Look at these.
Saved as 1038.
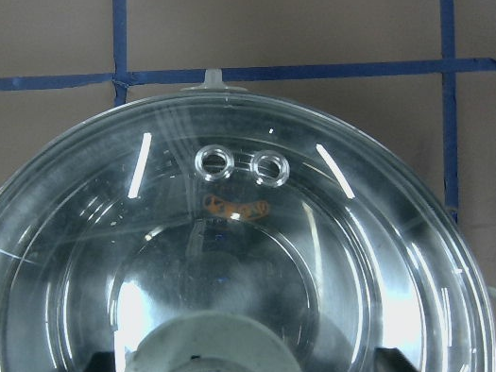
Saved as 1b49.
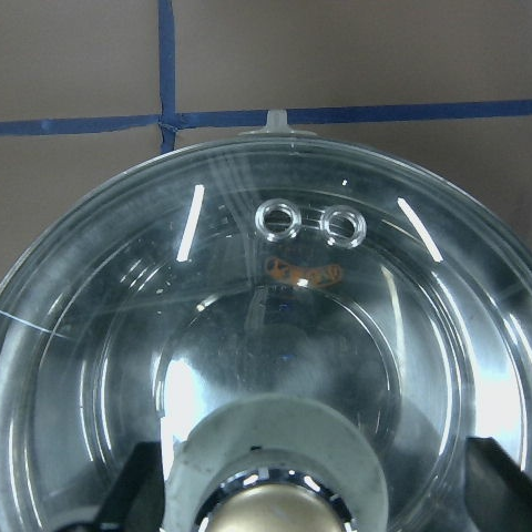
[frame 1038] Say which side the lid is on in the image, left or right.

right

